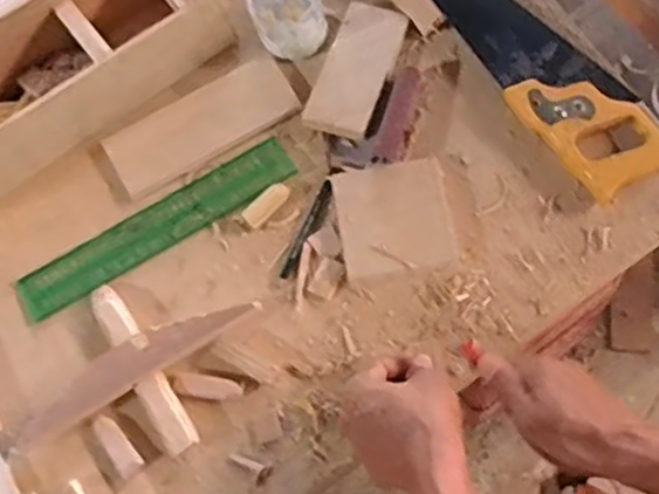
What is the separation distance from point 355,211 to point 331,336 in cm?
11.1

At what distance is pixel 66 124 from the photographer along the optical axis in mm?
702

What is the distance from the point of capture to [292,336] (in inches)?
24.33

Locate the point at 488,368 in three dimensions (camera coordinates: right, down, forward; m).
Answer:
(0.119, 0.090, 0.524)

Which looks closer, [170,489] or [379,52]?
[170,489]

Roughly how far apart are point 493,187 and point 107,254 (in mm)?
341

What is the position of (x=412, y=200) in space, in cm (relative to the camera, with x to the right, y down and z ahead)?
(7.6, -4.0, 63.5)

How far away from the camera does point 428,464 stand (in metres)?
0.461

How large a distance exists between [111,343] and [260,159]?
20.0cm

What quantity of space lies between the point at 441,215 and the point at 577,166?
0.129 meters

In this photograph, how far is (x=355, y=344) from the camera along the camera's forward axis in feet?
1.999

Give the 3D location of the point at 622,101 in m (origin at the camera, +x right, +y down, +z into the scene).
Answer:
(0.270, -0.134, 0.632)

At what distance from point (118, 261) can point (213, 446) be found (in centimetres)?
18.4

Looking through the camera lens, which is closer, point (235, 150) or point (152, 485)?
point (152, 485)

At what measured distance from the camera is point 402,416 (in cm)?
49.7

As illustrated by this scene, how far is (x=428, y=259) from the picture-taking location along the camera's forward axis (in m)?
0.624

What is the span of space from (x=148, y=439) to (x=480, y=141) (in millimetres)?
378

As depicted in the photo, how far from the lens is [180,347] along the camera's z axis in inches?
24.00

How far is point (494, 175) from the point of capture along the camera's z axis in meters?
0.647

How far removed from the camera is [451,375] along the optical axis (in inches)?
23.18
